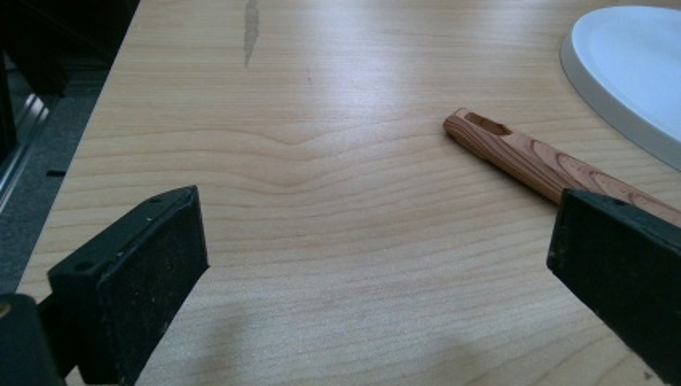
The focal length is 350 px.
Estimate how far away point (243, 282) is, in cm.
11.5
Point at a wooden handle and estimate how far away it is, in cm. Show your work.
Location: (530, 158)
Edge pixels: (549, 200), (570, 157)
Apparent size = sqrt((570 - 549)^2 + (200 - 157)^2) = 48 px
Real size ≈ 2.0 cm
Distance from the camera = focal length * real size / apparent size = 350 * 2.0 / 48 = 14.6 cm
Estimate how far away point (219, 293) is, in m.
0.112
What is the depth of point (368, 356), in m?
0.104
